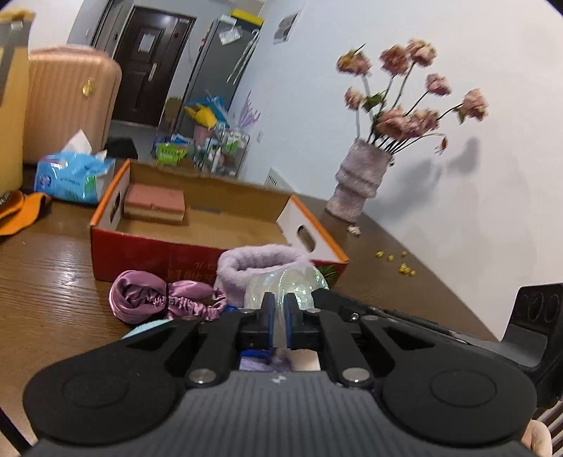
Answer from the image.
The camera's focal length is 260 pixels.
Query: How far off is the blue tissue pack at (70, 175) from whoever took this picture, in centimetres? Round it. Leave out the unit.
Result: 31
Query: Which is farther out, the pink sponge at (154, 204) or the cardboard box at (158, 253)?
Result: pink sponge
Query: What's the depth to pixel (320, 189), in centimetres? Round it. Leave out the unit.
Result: 125
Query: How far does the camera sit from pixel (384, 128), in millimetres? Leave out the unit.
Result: 529
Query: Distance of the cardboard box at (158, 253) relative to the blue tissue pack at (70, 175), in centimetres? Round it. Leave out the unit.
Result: 24
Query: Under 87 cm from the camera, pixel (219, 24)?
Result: No.
